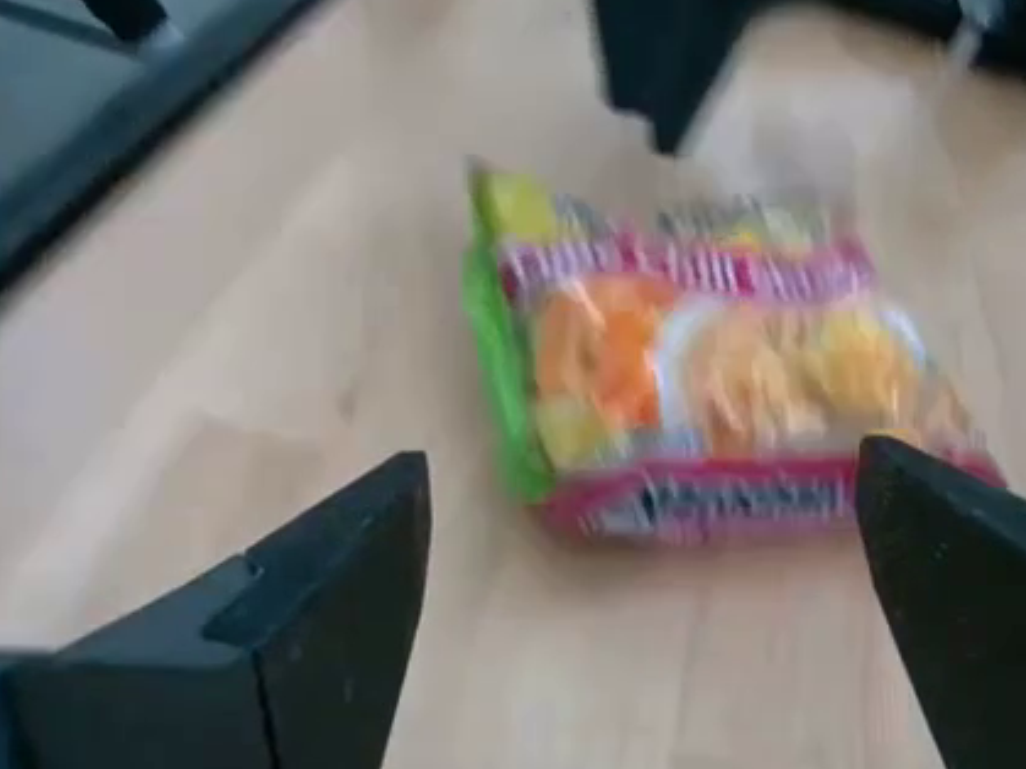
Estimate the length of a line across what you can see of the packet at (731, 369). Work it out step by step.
Physical size ≈ 12.6 cm
Opposite edges: (479, 346), (954, 391)
Apparent size = √((954 - 479)² + (391 - 346)²) = 477 px
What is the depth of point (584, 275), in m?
0.197
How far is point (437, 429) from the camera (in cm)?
20.3
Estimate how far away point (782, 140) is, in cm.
33.9
